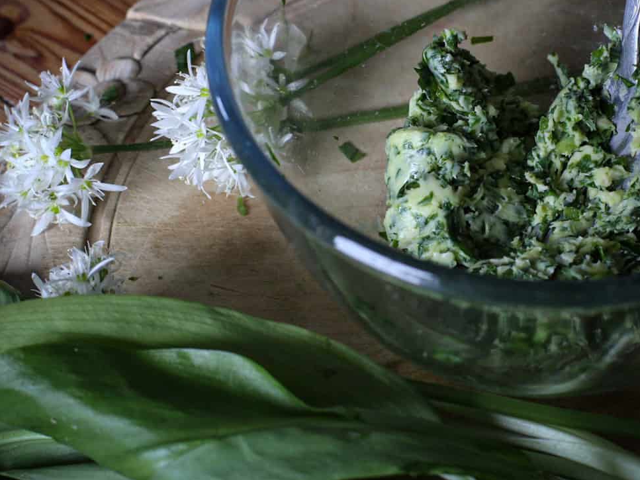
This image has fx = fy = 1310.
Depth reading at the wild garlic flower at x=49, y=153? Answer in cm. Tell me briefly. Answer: Approximately 35.6 cm.
